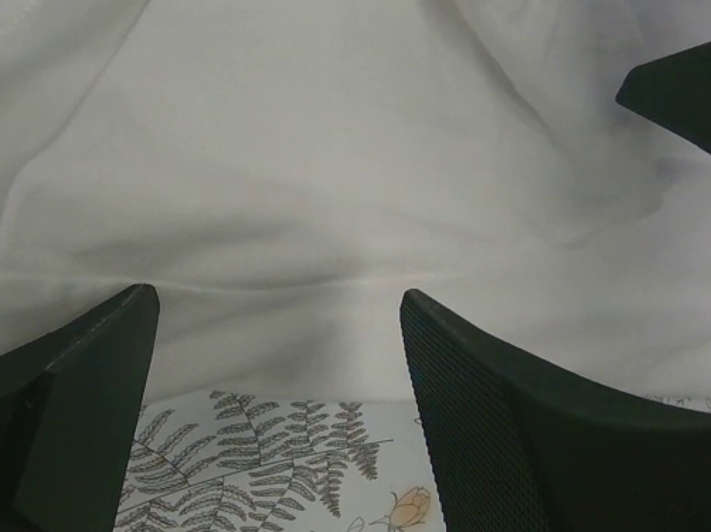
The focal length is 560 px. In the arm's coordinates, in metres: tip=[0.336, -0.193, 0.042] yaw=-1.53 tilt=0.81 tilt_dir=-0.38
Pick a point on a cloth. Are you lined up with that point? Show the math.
Cloth: at (351, 109)
Going straight down, the gripper lands at: (242, 280)
Error right in the image ≈ 0.035 m
Error up in the image ≈ 0.053 m
Image right, in the arm's axes = (cos(yaw), sin(yaw)) = (cos(-1.53), sin(-1.53)) = (0.041, -0.999)
Image up, in the arm's axes = (-sin(yaw), cos(yaw)) = (0.999, 0.041)
Move = error right × image right + error up × image up = 0.035 × (0.041, -0.999) + 0.053 × (0.999, 0.041) = (0.054, -0.033) m
Target = tip + move = (0.336, -0.193) + (0.054, -0.033) = (0.390, -0.226) m
Length of the move = √(0.054² + (-0.033)²) = 0.063 m
Lined up (within 0.02 m)? 0.063 ≥ 0.02, so no
